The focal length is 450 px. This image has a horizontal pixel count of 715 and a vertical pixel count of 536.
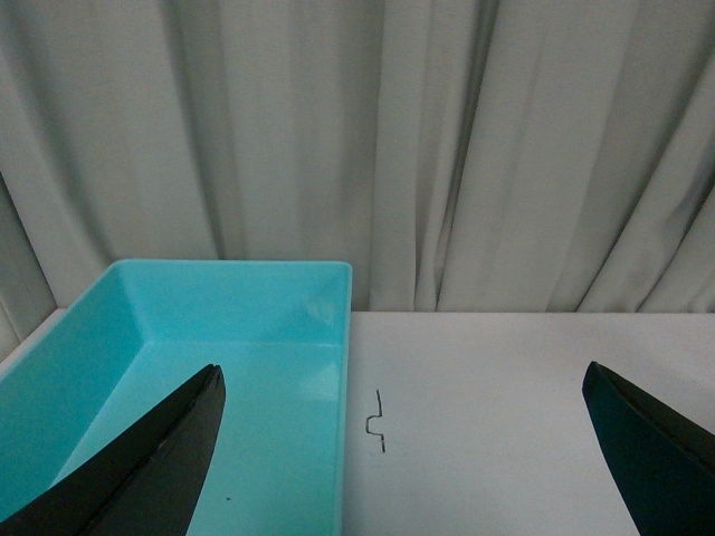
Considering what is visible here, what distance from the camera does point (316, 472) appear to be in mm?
357

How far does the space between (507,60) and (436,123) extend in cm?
7.8

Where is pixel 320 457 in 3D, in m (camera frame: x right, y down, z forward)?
(-0.031, 0.152, 0.369)

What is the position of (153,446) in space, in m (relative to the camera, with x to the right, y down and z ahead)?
(-0.033, 0.028, 0.072)

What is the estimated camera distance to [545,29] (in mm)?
360

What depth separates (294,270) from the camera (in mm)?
449

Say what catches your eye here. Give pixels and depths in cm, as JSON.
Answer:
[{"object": "tray", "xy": [225, 269], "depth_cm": 45.1}]

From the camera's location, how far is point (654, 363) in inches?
18.79

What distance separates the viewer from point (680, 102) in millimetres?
413

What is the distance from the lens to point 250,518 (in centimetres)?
32.4

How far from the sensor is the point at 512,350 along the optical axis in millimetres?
493

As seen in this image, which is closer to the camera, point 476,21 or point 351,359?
point 476,21

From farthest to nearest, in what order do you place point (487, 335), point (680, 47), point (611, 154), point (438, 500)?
point (487, 335)
point (611, 154)
point (680, 47)
point (438, 500)

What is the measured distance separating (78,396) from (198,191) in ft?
0.705

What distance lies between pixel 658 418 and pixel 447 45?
1.212 feet

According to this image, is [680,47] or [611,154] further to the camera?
[611,154]

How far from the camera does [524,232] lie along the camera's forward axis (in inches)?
18.69

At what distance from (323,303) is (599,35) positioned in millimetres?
343
